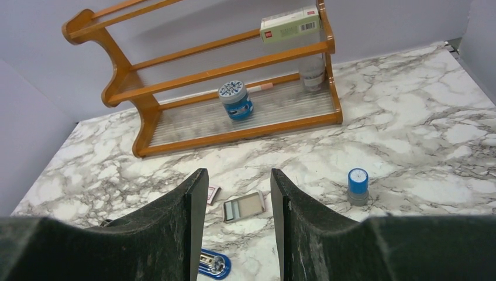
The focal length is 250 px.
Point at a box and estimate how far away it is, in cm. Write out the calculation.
Position in the image: (296, 23)
Opposite edges: (260, 32), (319, 17)
Span in pixels = √((319 - 260)² + (32 - 17)²) = 61 px
Physical span ≈ 11.1 cm
Depth = focal length × physical span / span in pixels = 250 × 11.1 / 61 = 45.5 cm
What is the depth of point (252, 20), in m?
0.575
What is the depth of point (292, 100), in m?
0.596
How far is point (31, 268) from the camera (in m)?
0.033
